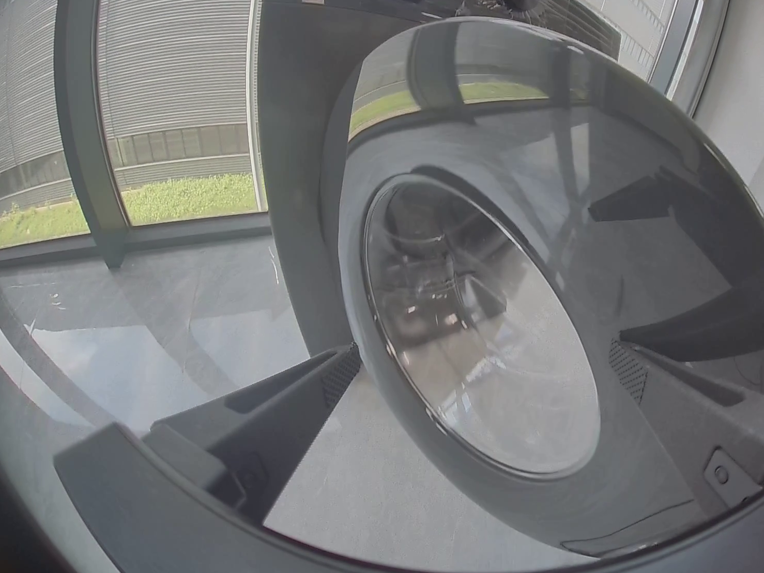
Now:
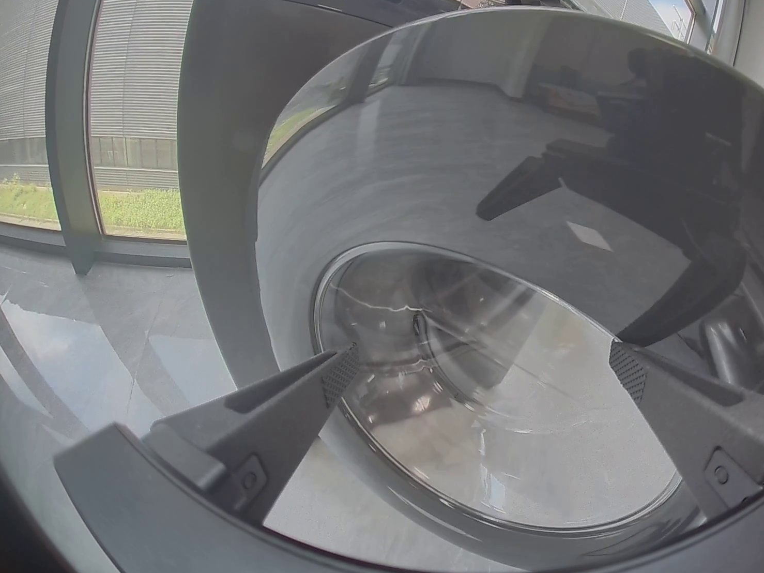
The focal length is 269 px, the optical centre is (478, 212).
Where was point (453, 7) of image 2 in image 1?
[459, 5]
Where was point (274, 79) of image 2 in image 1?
[332, 66]
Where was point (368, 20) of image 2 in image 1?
[397, 18]
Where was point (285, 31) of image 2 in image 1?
[338, 31]
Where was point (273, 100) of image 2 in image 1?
[333, 81]
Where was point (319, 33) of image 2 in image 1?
[363, 31]
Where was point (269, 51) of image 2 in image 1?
[327, 46]
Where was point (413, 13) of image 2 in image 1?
[431, 11]
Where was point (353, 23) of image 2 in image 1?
[387, 21]
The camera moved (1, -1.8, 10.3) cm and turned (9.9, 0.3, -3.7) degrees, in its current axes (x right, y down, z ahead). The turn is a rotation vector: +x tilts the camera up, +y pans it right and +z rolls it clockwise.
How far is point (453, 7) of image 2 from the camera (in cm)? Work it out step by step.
Match in image 1: (459, 5)
Lens distortion: too large to triangulate
Depth by eye ≈ 19.6 cm
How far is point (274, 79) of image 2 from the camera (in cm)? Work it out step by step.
Match in image 1: (332, 66)
Lens distortion: too large to triangulate
Depth by eye ≈ 16.3 cm
